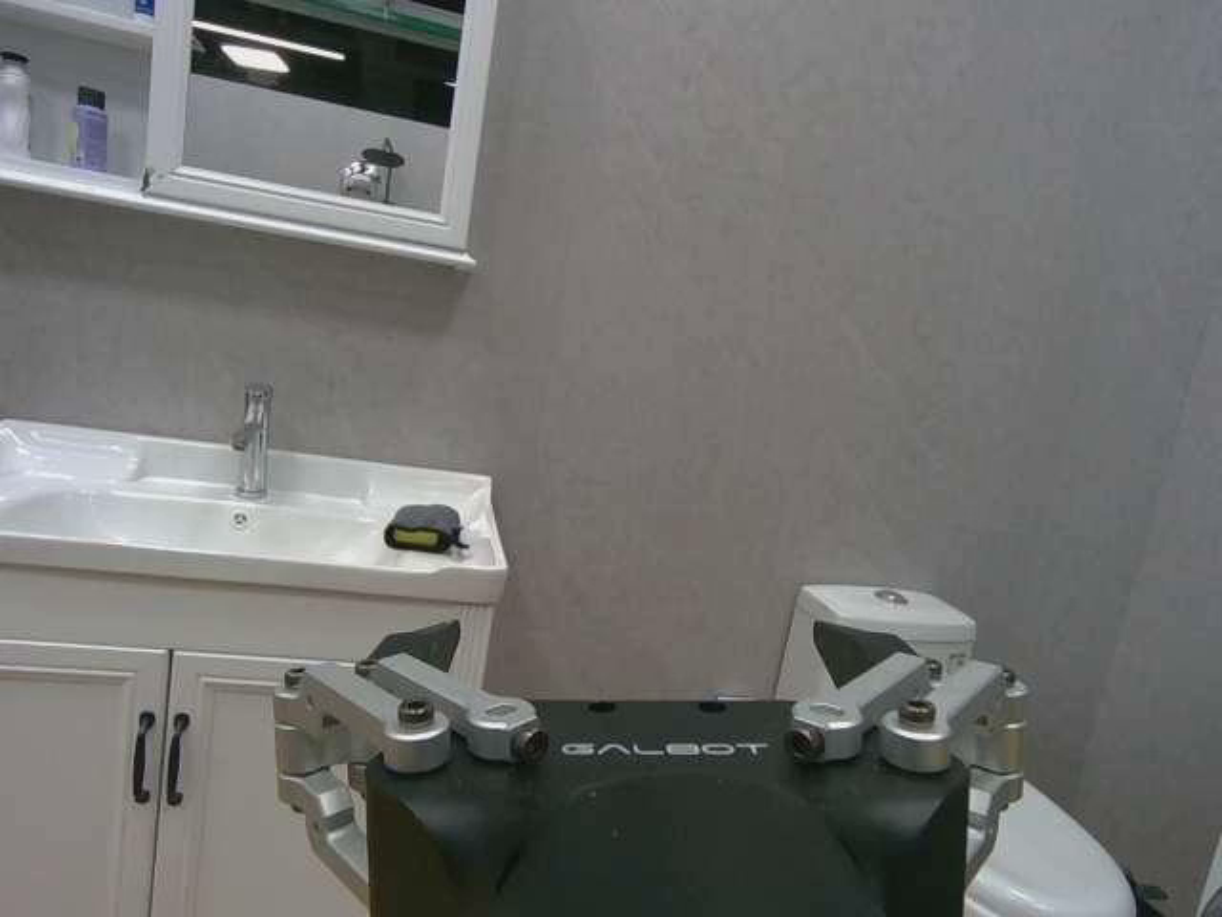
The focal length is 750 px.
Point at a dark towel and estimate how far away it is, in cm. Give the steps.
Location: (424, 530)
Endpoints: (386, 529), (461, 529)
Size in the image = 461 - 386 = 75 px
Actual size ≈ 11.0 cm
Distance from the camera = focal length * actual size / size in the image = 750 * 11.0 / 75 = 110.0 cm
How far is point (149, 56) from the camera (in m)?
1.16
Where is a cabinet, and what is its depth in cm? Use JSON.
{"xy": [327, 201], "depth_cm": 114.8}
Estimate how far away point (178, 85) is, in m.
1.08
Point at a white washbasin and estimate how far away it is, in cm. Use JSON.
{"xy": [115, 551], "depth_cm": 85.0}
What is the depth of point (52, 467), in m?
1.18
